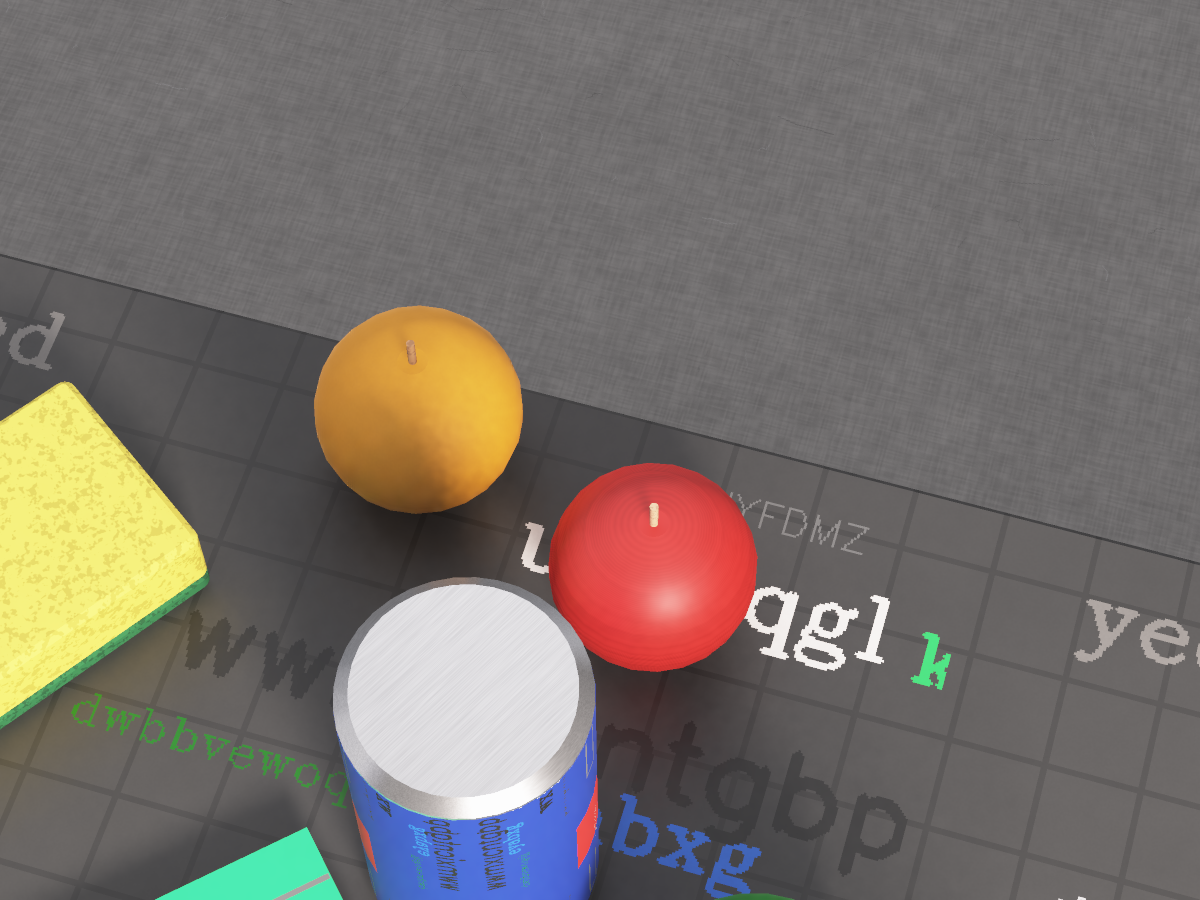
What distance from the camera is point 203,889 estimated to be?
0.789m

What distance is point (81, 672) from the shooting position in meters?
0.833

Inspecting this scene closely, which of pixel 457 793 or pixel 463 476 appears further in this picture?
pixel 463 476

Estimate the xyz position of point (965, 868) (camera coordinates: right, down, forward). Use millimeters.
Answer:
(105, 120, 803)

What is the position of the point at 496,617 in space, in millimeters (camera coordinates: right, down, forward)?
(-26, 42, 708)

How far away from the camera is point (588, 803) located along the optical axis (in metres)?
0.735

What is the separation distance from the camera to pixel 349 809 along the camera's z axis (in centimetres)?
81.3

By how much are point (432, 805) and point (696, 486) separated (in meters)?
0.158

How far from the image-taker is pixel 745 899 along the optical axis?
74.3 cm

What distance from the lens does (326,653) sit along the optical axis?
0.837 m

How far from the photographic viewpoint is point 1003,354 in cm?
178.3

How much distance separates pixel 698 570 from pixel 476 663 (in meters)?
0.109

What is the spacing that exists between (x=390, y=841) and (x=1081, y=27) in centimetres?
130.6

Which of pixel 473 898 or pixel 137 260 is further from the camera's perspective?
pixel 137 260

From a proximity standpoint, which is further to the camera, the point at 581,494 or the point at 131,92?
the point at 131,92

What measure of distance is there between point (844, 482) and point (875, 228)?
0.984 meters

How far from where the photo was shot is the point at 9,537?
2.699 ft

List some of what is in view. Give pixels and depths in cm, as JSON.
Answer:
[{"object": "can", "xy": [471, 745], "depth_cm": 69.1}]
